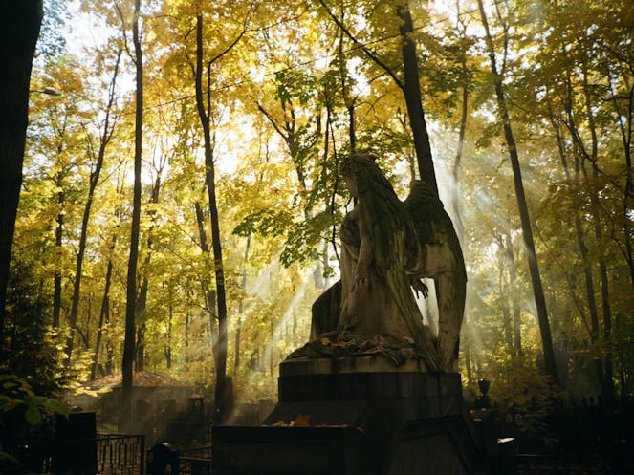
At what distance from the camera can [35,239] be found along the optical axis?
2075cm

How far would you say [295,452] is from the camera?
16.0 feet

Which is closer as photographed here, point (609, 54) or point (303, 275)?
point (609, 54)

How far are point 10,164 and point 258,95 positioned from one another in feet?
52.6

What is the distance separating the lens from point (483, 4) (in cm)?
1879

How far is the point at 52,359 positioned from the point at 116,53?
14805mm

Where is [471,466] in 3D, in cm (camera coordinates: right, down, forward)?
(196, 291, 723)

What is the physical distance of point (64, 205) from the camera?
22.9m

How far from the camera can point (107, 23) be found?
19.6 m

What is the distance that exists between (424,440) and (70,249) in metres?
21.0

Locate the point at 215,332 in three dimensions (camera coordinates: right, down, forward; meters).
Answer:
(-3.35, 3.13, 18.70)

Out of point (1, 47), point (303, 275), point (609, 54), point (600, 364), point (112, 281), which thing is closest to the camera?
point (1, 47)

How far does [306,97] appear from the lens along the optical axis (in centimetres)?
1292

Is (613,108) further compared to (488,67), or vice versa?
(488,67)

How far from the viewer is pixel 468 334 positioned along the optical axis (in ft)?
88.5

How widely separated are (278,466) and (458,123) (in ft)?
57.6

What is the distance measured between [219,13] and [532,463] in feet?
45.3

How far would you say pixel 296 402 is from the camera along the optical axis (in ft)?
19.1

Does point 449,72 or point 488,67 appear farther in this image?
point 488,67

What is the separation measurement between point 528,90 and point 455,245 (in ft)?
25.6

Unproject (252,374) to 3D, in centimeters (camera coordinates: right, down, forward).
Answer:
(-297, 633, 2622)

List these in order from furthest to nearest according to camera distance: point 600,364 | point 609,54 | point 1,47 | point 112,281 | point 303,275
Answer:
point 112,281 → point 303,275 → point 600,364 → point 609,54 → point 1,47

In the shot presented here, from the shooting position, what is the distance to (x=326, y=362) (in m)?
5.77
